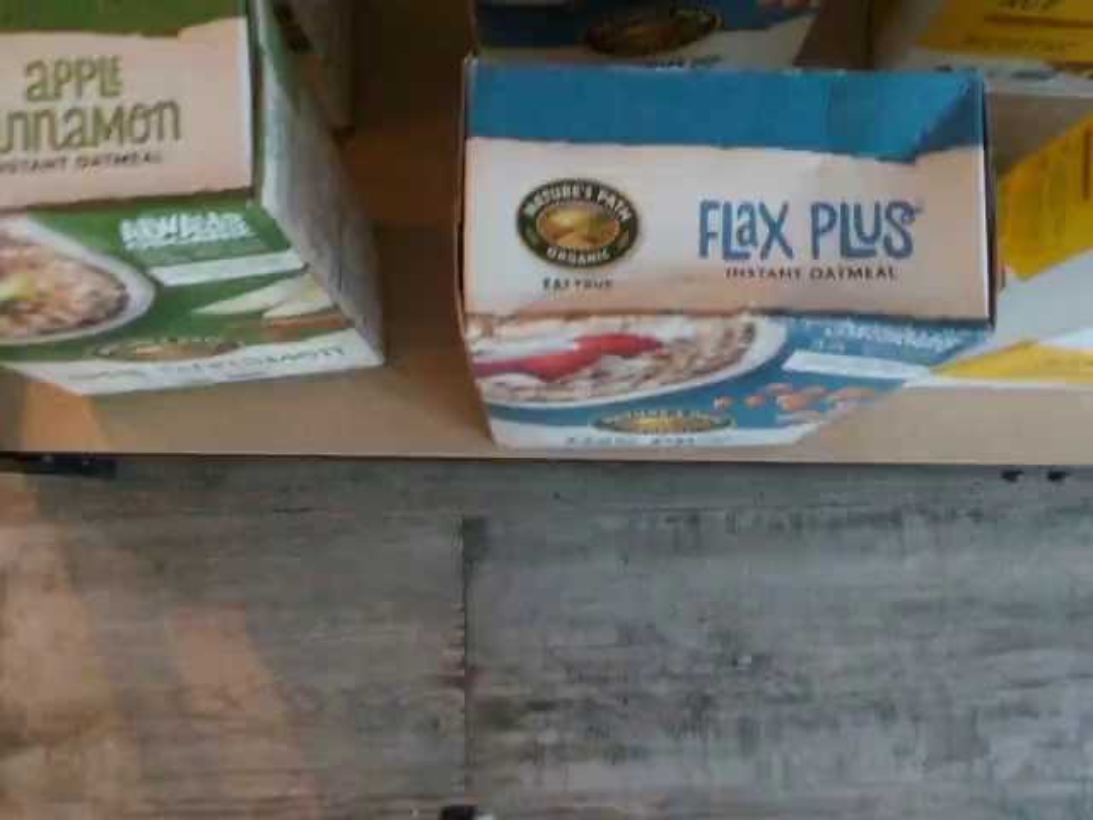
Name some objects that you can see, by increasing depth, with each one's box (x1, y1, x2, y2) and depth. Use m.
green oatmeal box: [0, 0, 383, 395]; 0.238 m
blue oatmeal box: [461, 62, 994, 448]; 0.245 m
yellow box: [932, 116, 1093, 388]; 0.311 m

